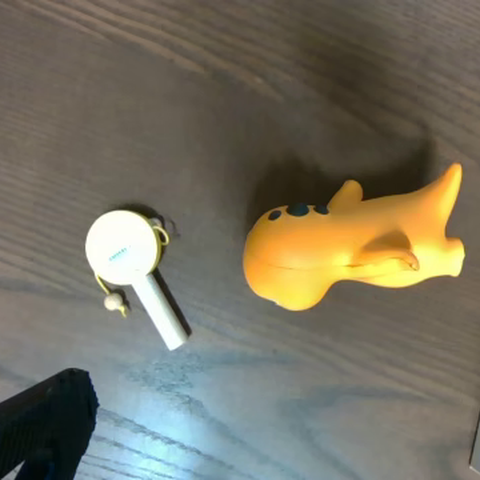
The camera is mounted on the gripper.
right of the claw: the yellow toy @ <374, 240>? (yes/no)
yes
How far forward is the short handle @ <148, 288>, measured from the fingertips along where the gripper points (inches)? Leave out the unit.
7.0
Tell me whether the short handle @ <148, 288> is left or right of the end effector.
left
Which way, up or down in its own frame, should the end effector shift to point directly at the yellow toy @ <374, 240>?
down
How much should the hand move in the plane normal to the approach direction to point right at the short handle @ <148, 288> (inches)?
left by 3.8 and down by 3.4
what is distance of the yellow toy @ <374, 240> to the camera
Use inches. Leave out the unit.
10.1
